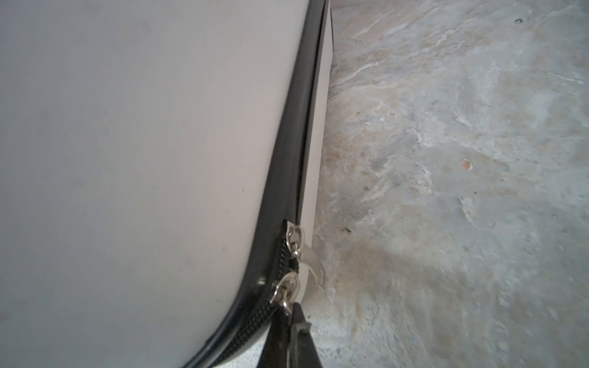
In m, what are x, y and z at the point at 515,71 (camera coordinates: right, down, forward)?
(0.240, -0.123, 0.215)

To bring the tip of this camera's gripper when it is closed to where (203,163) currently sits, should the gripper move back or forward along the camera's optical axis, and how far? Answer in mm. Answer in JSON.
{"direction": "back", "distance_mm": 42}

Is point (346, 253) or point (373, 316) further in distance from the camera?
point (346, 253)

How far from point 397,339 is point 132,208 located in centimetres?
18.0

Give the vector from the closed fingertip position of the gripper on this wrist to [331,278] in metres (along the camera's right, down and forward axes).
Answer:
(0.043, 0.015, 0.086)

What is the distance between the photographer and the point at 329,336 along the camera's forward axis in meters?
0.161

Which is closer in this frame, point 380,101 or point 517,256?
point 517,256

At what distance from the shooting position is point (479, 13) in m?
0.268

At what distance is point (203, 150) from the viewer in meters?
0.052

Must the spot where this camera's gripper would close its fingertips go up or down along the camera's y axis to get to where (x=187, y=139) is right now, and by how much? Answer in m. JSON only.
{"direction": "up", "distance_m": 0.063}

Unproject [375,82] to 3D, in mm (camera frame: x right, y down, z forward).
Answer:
(121, -141, 270)

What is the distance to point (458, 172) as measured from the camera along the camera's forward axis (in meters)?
0.187

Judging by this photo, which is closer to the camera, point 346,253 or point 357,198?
point 346,253

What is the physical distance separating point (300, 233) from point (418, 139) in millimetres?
192

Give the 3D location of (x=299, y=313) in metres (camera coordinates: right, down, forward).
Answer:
(0.007, 0.044, 0.085)

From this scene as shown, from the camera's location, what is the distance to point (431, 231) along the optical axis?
17.2 cm

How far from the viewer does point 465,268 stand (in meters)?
0.154

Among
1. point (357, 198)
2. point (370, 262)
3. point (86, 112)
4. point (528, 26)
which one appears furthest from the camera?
point (528, 26)

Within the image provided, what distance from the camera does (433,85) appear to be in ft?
0.785

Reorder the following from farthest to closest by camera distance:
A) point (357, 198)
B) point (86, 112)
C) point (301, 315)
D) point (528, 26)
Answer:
1. point (528, 26)
2. point (357, 198)
3. point (301, 315)
4. point (86, 112)

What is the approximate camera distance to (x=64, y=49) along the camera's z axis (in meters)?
0.038

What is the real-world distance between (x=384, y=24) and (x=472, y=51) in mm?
135

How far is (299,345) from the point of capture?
2.67 inches

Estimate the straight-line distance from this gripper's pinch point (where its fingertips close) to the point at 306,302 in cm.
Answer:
9.2

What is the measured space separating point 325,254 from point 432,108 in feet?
0.628

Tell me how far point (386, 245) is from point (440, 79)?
0.662 feet

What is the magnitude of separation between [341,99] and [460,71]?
0.431ft
